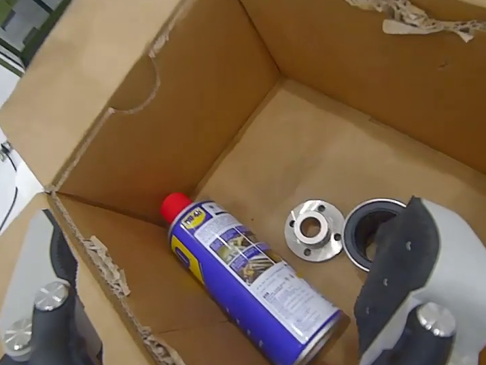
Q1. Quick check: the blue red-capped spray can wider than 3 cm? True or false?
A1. true

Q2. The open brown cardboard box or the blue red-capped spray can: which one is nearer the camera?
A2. open brown cardboard box

